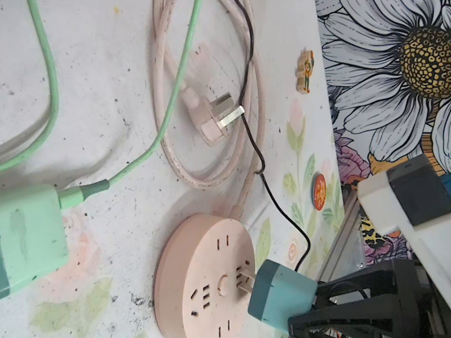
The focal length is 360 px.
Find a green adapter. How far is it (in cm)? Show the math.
Location: (6, 239)
Edges: (3, 192), (25, 285)
Apparent size = sqrt((25 - 3)^2 + (285 - 192)^2) = 96 px
Actual size: about 4.2 cm
Distance from the camera = focal length * actual size / apparent size = 360 * 4.2 / 96 = 15.8 cm
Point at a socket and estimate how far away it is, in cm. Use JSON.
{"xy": [206, 263], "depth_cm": 26.5}
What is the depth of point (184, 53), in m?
0.281
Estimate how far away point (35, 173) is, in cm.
19.4
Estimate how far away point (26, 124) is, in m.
0.190
